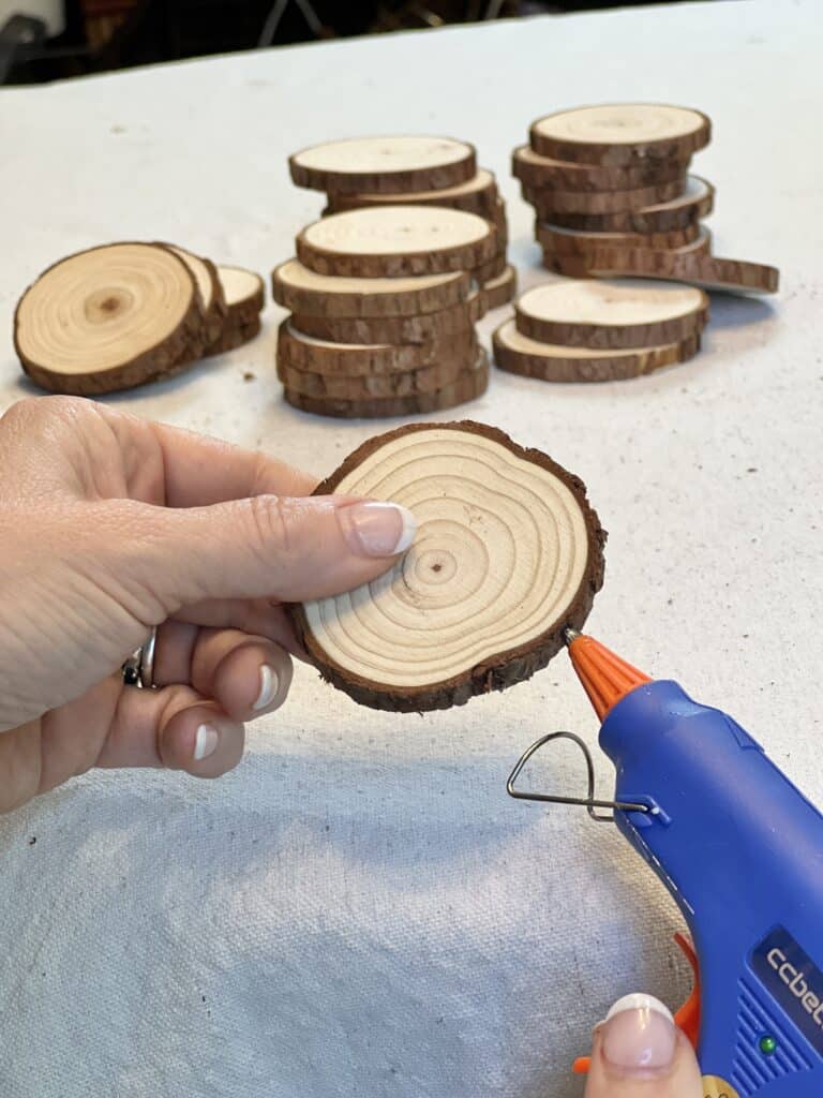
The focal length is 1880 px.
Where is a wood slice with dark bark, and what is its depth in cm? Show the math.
Position in the image: (459, 570)
Edges: (360, 702), (547, 455)
Apparent span = √((547 - 360)² + (702 - 455)²) = 310 px
True span ≈ 6.3 cm
Depth = focal length · true span / apparent span = 1880 · 6.3 / 310 = 38.2 cm
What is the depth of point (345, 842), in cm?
39.1
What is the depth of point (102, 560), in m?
0.357
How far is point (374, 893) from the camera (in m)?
0.380
